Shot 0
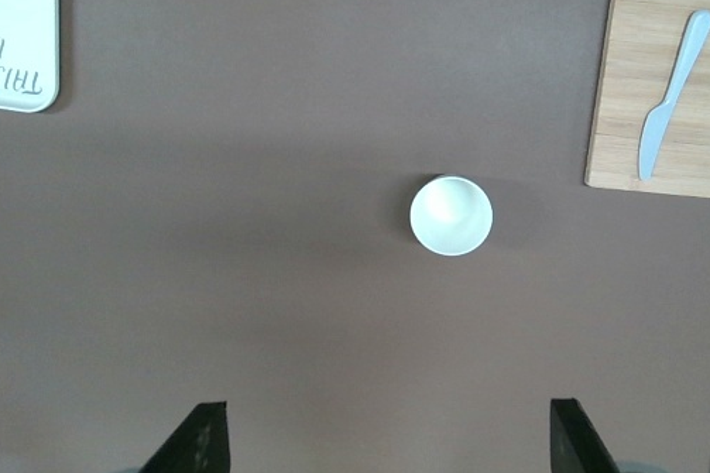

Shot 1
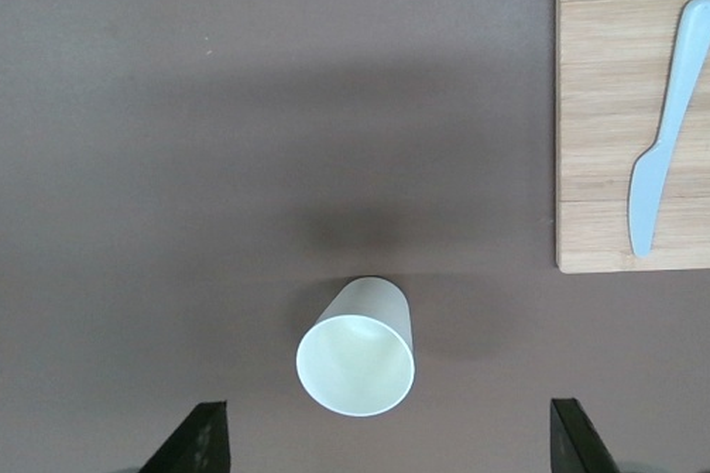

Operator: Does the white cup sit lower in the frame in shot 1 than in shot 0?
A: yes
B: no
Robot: A
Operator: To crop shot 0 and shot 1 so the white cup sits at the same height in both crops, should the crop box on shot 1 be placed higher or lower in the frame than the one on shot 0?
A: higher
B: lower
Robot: B
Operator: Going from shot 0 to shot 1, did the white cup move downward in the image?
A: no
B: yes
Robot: B
